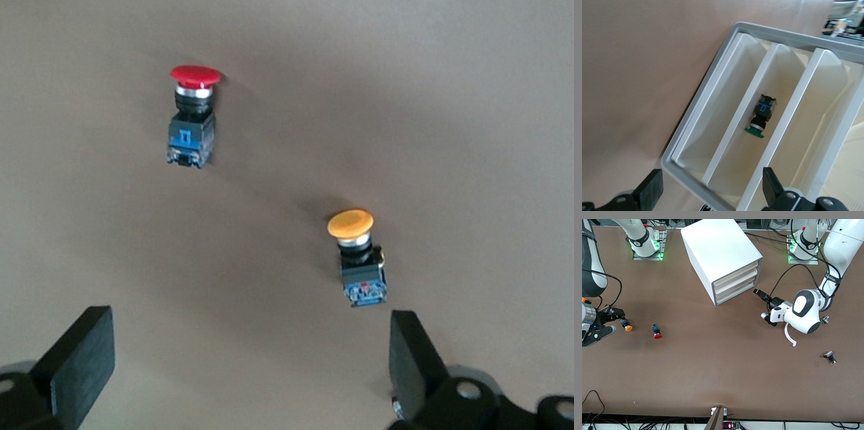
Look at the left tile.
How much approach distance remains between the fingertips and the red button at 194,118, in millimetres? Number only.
223
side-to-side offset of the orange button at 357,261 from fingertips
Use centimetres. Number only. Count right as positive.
7.2
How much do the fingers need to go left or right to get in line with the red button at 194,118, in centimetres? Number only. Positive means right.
-6.1
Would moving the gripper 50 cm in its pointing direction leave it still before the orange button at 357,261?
Nope.
